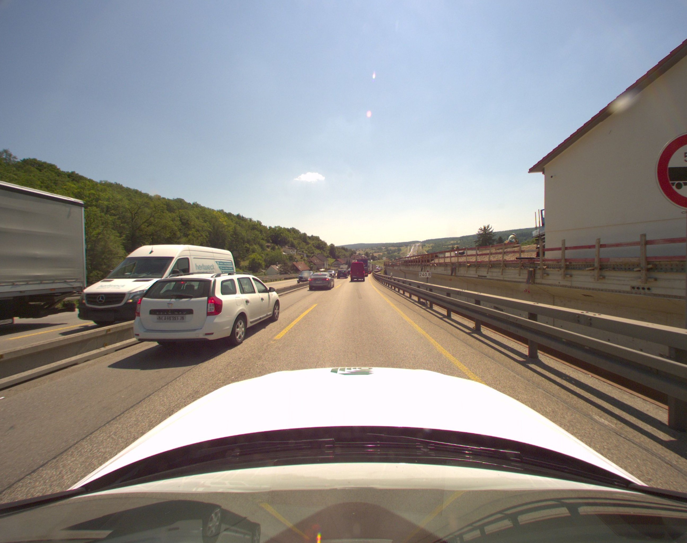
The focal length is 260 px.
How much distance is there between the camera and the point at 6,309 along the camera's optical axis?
22.7 ft

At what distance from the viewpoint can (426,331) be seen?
6.41m

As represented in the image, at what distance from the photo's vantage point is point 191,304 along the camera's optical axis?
4257 mm

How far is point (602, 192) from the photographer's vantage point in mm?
2787

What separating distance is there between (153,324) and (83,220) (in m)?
7.30

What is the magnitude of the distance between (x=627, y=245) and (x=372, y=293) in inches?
469

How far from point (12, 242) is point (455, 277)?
2562 centimetres

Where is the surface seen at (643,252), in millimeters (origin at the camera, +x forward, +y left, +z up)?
(8355, -9610, 548)

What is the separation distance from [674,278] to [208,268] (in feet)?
51.0

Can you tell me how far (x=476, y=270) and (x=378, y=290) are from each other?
291 inches

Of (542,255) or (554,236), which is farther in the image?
(542,255)

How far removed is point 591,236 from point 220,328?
14189mm

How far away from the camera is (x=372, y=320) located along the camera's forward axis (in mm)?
7680

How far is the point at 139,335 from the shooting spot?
13.7 feet

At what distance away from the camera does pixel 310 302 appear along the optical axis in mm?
12768

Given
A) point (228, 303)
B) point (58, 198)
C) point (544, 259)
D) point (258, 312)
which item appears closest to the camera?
point (228, 303)

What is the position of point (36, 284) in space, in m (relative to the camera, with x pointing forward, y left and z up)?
(7.17, 8.70, -0.39)

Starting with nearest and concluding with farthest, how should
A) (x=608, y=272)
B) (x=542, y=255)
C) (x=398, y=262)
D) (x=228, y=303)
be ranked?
(x=228, y=303)
(x=608, y=272)
(x=542, y=255)
(x=398, y=262)

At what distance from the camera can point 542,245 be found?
1352 centimetres

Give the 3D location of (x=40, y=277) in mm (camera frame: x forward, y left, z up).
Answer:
(7259, 8690, -212)

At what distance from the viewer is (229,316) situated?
16.4ft

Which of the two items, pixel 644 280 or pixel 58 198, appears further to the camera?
pixel 644 280

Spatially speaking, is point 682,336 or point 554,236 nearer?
point 682,336
